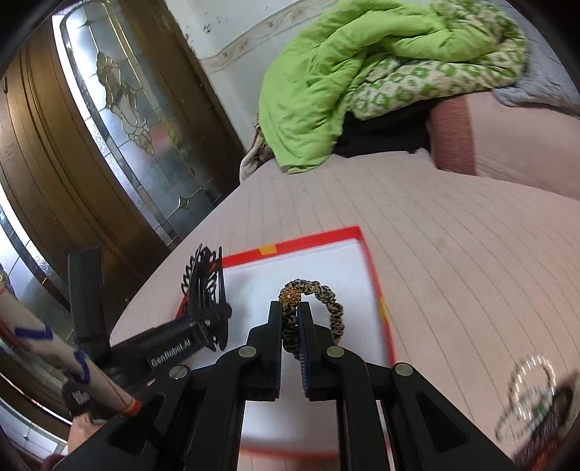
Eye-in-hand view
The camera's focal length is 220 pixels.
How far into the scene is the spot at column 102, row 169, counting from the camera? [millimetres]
559 millimetres.
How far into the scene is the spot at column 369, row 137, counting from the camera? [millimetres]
474 millimetres.
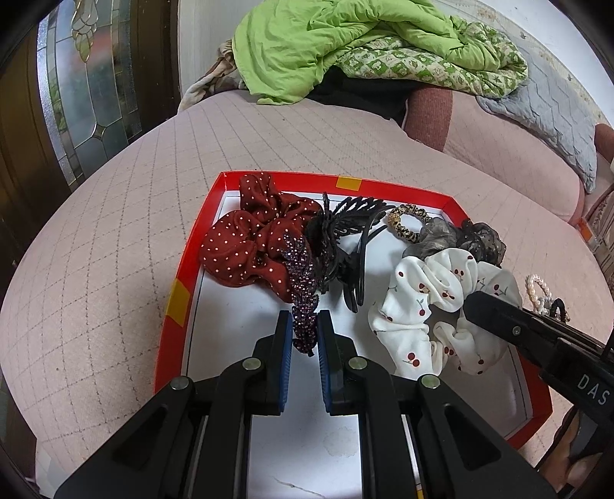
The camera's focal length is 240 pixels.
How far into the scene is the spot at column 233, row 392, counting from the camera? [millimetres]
63 millimetres.
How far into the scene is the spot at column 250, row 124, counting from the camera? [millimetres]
369 millimetres.
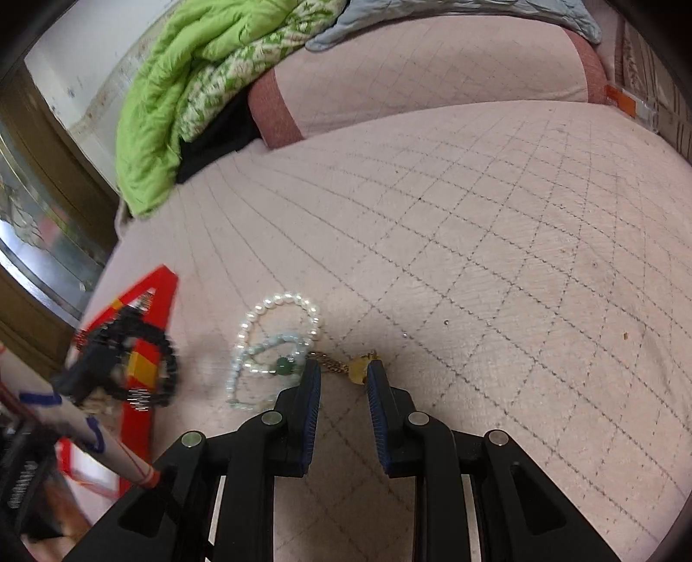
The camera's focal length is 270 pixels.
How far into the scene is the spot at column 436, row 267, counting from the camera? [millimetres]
170 millimetres.
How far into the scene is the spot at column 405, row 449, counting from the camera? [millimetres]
69 millimetres.
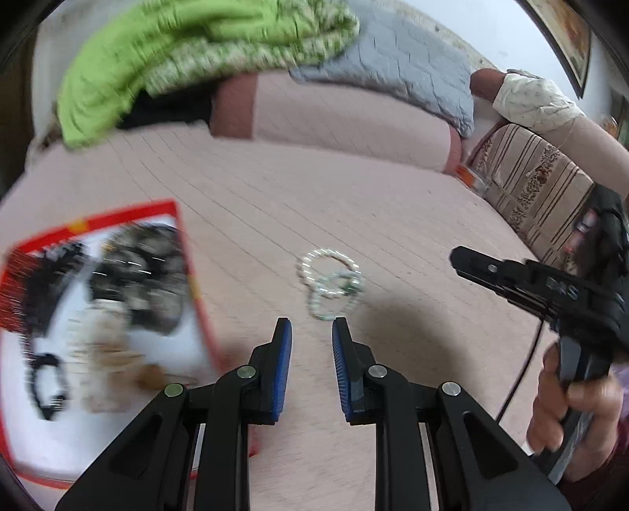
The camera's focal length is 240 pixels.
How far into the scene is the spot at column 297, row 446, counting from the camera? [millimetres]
136 millimetres.
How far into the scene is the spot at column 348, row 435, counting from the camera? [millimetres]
148 millimetres.
